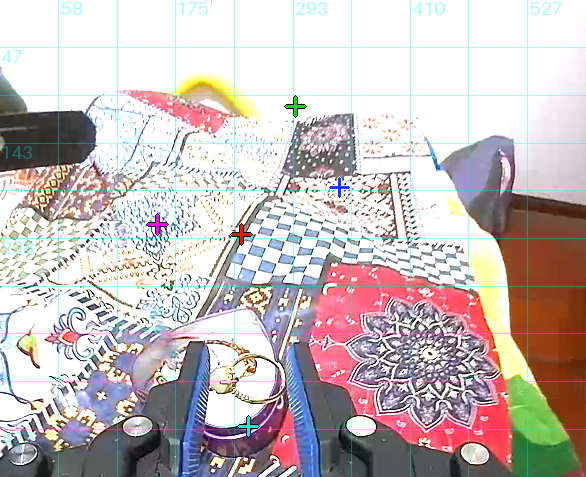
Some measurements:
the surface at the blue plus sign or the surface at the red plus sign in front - the surface at the red plus sign
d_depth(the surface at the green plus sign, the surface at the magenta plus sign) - 1.03 meters
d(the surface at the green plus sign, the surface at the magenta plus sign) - 1.15 meters
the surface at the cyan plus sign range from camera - 0.19 meters
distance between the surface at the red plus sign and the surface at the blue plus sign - 0.29 meters
